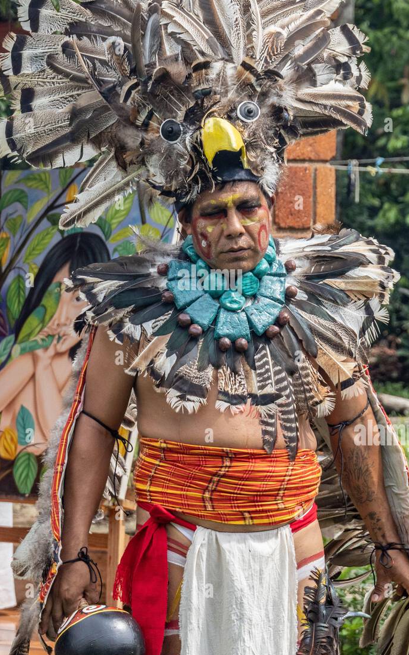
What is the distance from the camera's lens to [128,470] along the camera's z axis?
140 inches

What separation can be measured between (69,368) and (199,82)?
1625mm

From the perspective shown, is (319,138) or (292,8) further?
(319,138)

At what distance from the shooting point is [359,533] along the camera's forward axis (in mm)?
3303

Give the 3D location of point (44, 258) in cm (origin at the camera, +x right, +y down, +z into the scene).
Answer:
(-64, -28, 418)

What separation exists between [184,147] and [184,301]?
414 mm

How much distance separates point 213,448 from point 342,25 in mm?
1314

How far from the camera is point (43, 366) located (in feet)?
13.4

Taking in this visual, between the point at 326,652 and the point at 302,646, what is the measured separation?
0.07m

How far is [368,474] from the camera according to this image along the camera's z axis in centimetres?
303

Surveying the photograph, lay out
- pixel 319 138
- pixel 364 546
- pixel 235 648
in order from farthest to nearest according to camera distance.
1. pixel 319 138
2. pixel 364 546
3. pixel 235 648

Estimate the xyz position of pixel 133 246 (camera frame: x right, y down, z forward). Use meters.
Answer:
(-0.27, -0.31, 3.97)

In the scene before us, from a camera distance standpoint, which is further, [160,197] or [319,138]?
[319,138]

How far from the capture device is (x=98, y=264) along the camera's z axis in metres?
2.94

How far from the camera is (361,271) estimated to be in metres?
2.97

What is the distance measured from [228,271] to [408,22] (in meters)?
7.76

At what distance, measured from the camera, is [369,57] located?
9946mm

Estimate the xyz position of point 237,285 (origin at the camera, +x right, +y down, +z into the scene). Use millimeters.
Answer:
(90, -114, 2814)

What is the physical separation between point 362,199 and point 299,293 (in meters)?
7.54

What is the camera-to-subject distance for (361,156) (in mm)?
11014

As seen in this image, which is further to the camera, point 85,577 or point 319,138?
point 319,138

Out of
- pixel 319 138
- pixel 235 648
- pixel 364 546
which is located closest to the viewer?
pixel 235 648

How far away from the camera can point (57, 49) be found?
9.48ft
